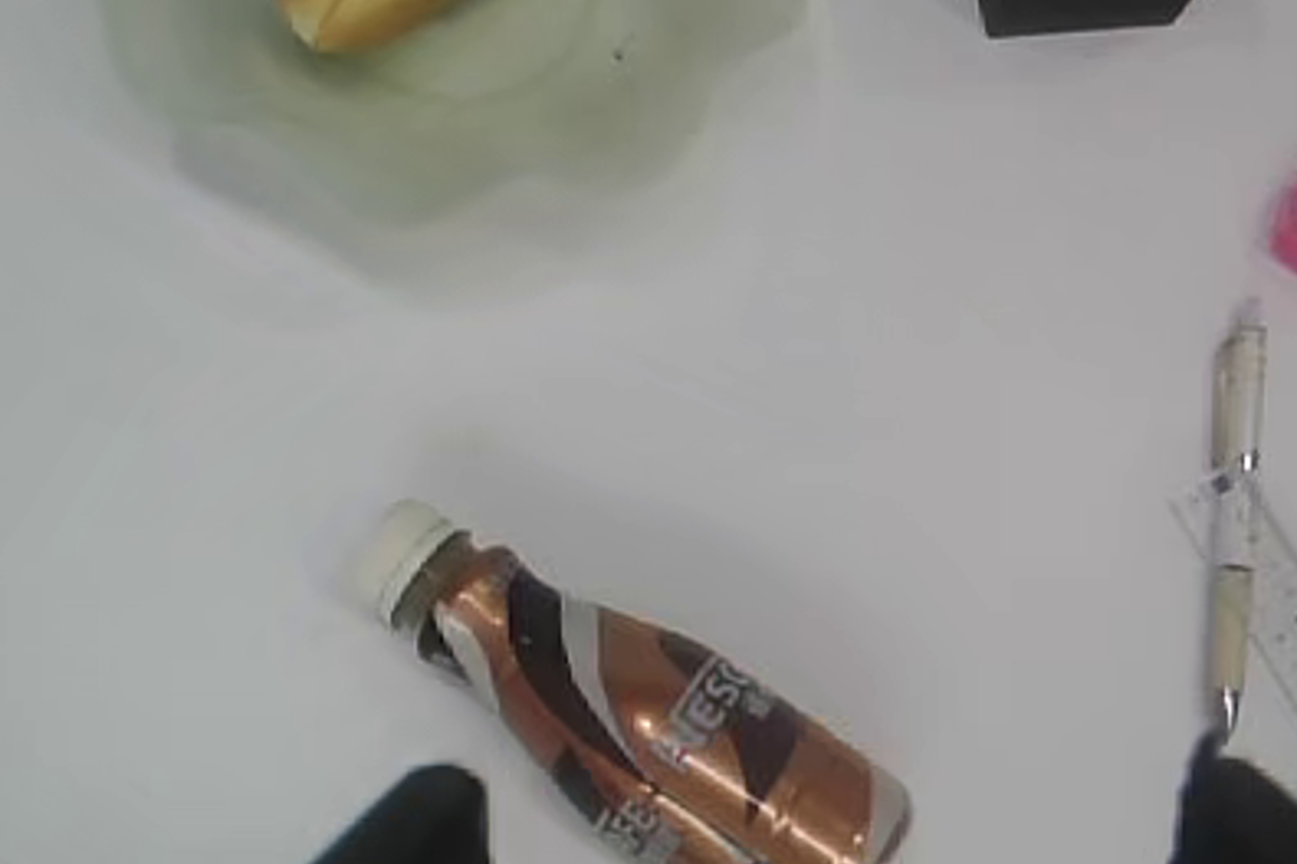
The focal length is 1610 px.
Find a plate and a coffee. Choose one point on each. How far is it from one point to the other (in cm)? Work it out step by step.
Plate: at (178, 47), depth ~ 46.7 cm
Coffee: at (658, 753), depth ~ 41.7 cm
Offset across the image ~ 24.0 cm
Depth offset = 46.7 - 41.7 = 5.0 cm
Distance = sqrt(offset across the image**2 + depth offset**2) = sqrt(24.0**2 + 5.0**2) = 24.5 cm
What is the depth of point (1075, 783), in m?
0.491
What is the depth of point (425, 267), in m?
0.500
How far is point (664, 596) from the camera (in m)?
0.484
